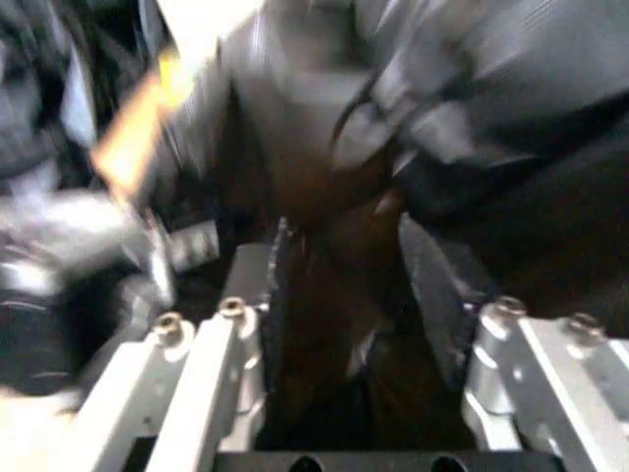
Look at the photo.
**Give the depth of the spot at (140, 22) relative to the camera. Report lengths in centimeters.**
76.2

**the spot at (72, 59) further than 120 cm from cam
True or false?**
false

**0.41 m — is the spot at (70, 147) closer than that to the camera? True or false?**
false

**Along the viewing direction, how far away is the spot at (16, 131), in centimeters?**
59.2

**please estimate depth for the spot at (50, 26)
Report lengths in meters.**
0.587

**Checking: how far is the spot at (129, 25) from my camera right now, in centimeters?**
74.0

